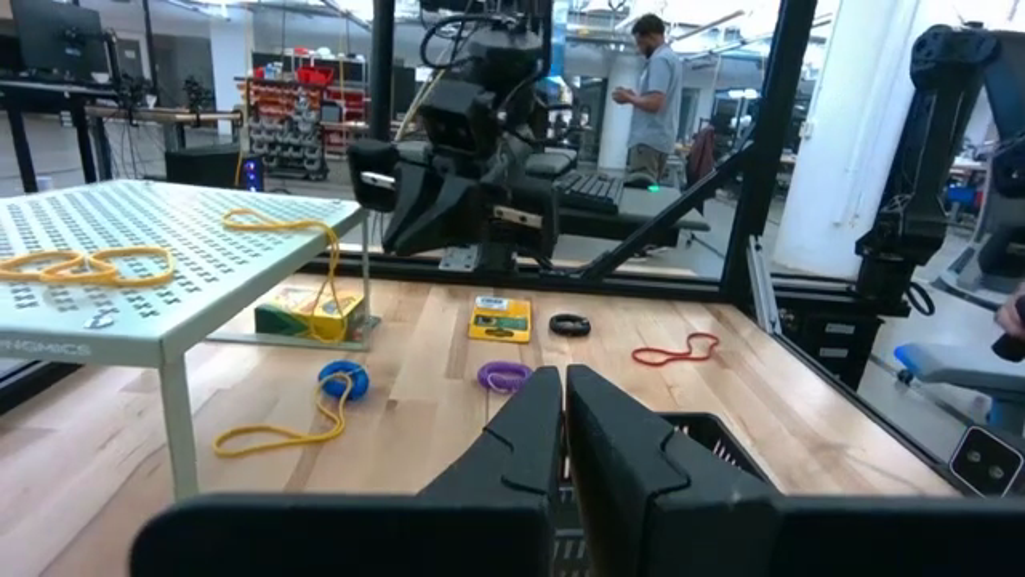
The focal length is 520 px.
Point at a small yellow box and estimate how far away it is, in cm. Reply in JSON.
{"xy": [500, 321], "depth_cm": 63.9}
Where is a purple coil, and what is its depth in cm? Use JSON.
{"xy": [503, 375], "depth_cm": 50.8}
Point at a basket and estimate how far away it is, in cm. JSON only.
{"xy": [702, 425], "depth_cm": 36.8}
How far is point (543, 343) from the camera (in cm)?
60.5
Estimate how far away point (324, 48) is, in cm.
393.9
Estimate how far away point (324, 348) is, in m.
0.542
